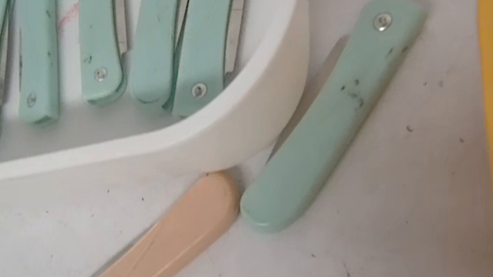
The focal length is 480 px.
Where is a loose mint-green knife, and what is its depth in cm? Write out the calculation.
Pixel: (335, 115)
Edge pixels: (315, 98), (361, 127)
Size in the image = √((361 − 315)² + (127 − 98)²) = 54 px
Physical size ≈ 2.0 cm
Depth = focal length × physical size ÷ size in the image = 480 × 2.0 ÷ 54 = 17.8 cm
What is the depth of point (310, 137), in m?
0.185
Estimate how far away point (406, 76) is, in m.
0.180
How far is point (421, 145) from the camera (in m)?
0.173
